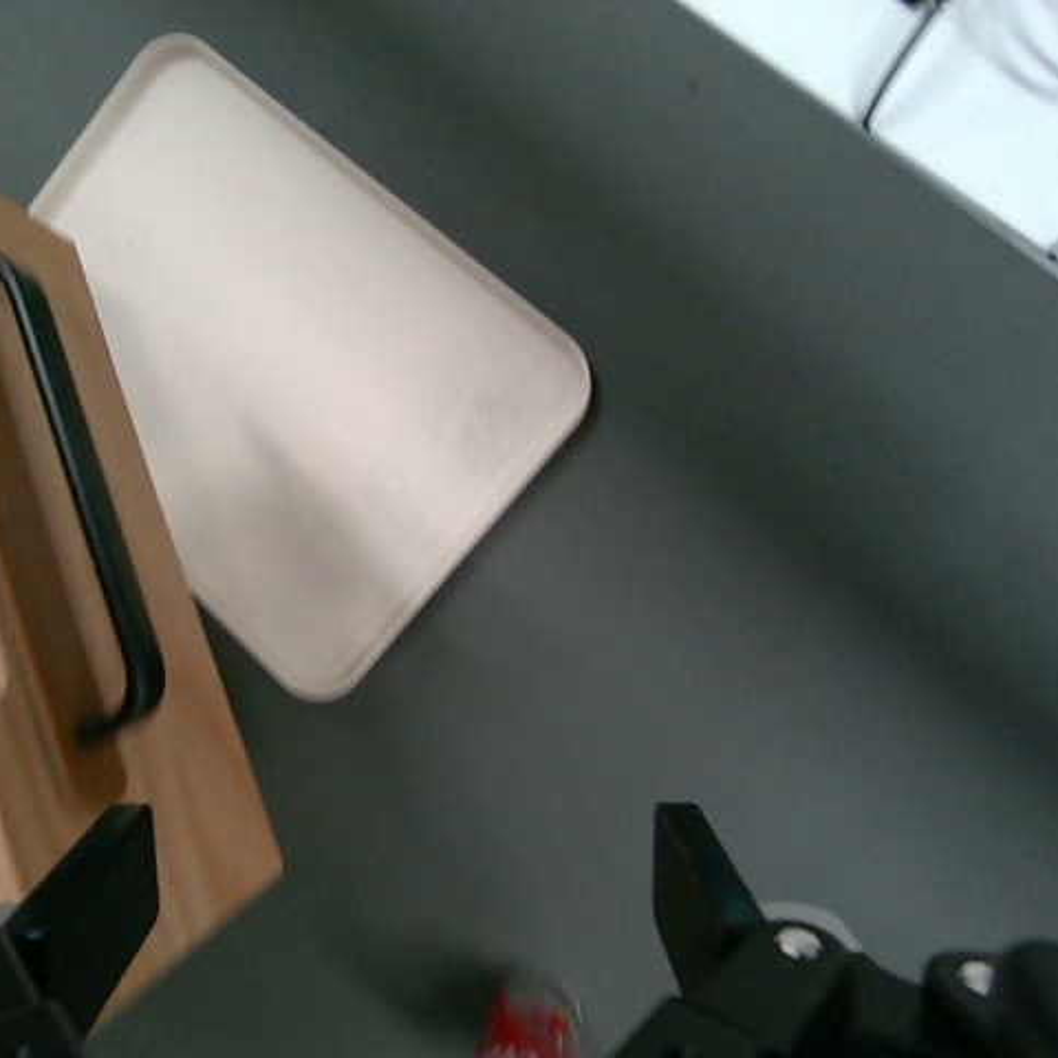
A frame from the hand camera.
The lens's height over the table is 50.2 cm.
